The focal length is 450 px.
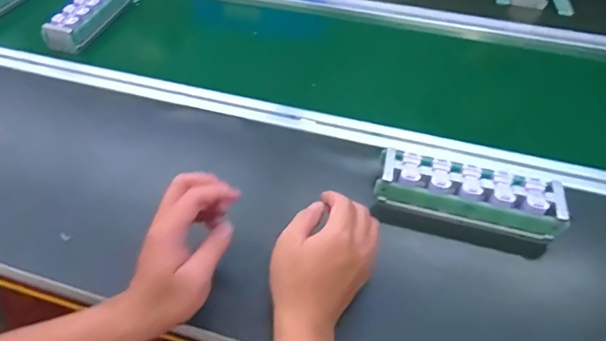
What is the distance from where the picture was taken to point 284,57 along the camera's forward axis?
971 millimetres

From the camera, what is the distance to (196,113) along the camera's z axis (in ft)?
2.144

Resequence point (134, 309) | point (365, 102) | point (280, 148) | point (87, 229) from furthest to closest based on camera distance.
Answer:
point (365, 102), point (87, 229), point (280, 148), point (134, 309)

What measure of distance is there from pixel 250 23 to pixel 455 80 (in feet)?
1.396

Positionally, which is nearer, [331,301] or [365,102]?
[331,301]

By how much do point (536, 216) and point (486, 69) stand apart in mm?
440

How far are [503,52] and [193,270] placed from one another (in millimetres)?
719

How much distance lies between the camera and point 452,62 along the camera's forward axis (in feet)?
2.925

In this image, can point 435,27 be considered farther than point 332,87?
No

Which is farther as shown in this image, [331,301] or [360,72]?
[360,72]

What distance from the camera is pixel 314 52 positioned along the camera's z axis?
0.955 m

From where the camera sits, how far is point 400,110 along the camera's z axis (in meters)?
0.954

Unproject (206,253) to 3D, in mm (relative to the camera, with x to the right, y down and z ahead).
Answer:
(-86, 73, 401)

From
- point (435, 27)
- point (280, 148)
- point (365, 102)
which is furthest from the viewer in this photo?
point (365, 102)

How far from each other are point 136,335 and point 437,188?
13.62 inches

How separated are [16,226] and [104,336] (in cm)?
50.6

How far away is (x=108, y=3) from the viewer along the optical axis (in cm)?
79.2

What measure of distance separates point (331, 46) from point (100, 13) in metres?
0.452

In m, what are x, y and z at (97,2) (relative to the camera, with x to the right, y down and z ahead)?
(-0.375, -0.306, 0.783)

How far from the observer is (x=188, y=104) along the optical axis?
2.157ft

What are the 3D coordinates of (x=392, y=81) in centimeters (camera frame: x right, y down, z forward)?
(18.0, -18.1, 93.9)

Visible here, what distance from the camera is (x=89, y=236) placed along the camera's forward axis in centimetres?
79.2

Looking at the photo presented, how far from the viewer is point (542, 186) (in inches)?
21.07
